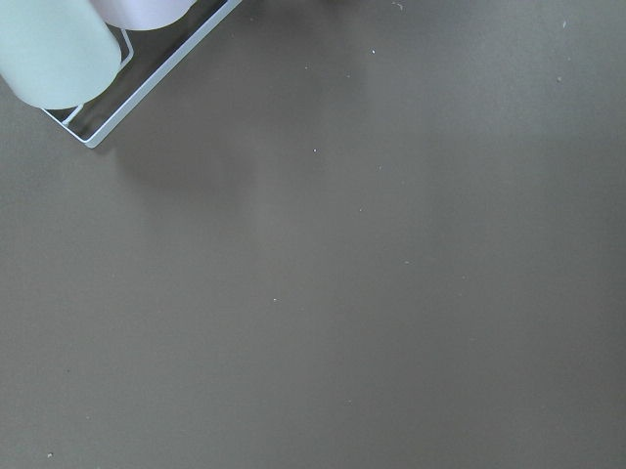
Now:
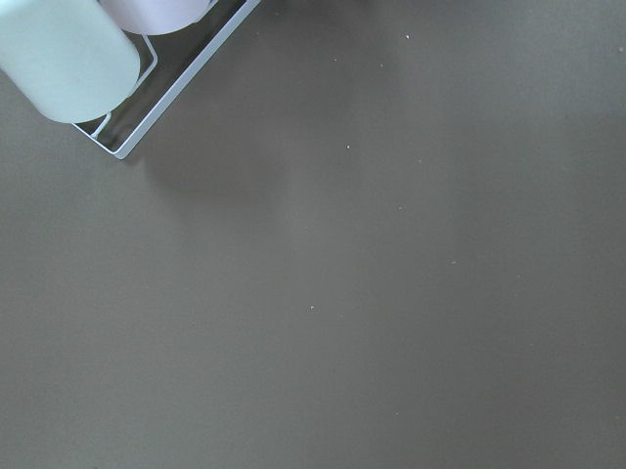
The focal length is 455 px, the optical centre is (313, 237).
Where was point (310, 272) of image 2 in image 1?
[274, 266]
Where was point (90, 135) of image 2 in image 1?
[61, 122]
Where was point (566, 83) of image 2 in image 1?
[512, 105]
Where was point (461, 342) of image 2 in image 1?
[410, 335]
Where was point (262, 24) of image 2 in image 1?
[237, 28]
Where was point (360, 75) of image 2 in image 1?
[328, 84]
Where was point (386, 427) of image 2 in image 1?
[339, 413]
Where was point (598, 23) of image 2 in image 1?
[541, 54]
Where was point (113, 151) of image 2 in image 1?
[84, 140]
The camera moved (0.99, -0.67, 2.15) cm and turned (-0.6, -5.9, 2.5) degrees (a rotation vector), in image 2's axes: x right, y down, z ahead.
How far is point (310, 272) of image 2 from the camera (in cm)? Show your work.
Match in image 1: (274, 266)
Lens distortion: small
With the camera's turn undone = (274, 266) rotated by (0.6, 5.9, -2.5) degrees = (322, 262)
Shift in x = 322 - 310 = 12 px
Pixels from centre = 322 - 313 = 9 px
Depth = (focal length × move right - pixels from centre × move ahead) / shift = (455 × 0.99 - 9 × 2.15) / 12 = (450.45 - 19.35) / 12 = 431.1 / 12 = 35.9 cm
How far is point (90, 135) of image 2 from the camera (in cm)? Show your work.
Match in image 1: (61, 122)
Lens distortion: small
With the camera's turn undone = (61, 122) rotated by (0.6, 5.9, -2.5) degrees = (114, 132)
Shift in x = 114 - 90 = 24 px
Pixels from centre = 114 - 313 = -199 px
Depth = (focal length × move right - pixels from centre × move ahead) / shift = (455 × 0.99 - (-199) × 2.15) / 24 = (450.45 - (-427.85)) / 24 = 878.3 / 24 = 36.6 cm
